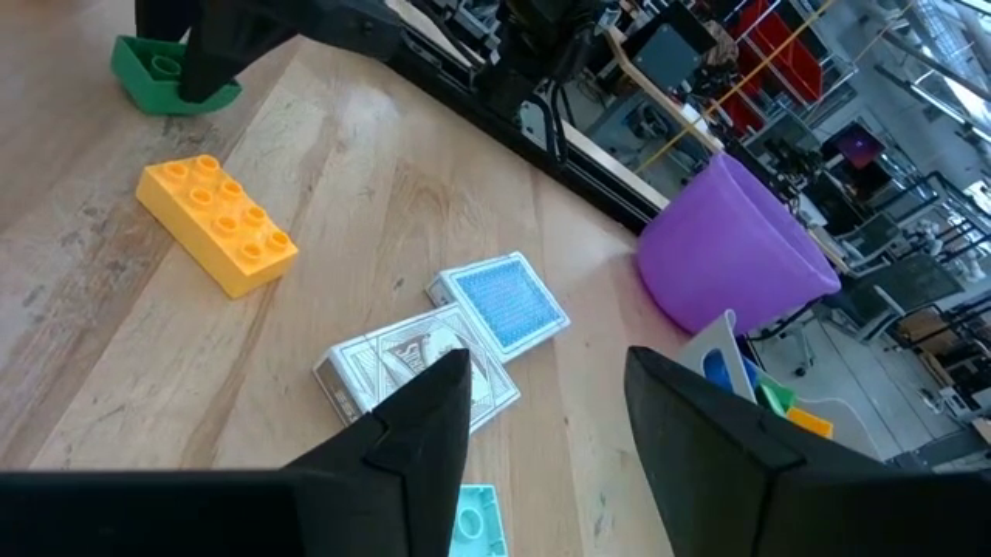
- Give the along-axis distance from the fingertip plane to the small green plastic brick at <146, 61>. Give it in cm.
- 17.1 centimetres
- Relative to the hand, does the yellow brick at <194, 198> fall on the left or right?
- left
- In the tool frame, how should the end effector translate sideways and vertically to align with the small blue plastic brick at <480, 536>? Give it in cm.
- 1.9 centimetres to the left; 12.3 centimetres down
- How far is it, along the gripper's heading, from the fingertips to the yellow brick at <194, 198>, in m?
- 0.112 metres
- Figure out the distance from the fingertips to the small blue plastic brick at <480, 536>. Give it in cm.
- 14.2 centimetres
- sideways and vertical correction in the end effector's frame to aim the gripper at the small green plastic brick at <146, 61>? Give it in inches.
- 7.3 inches to the left; 2.8 inches up
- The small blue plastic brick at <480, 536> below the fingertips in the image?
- yes
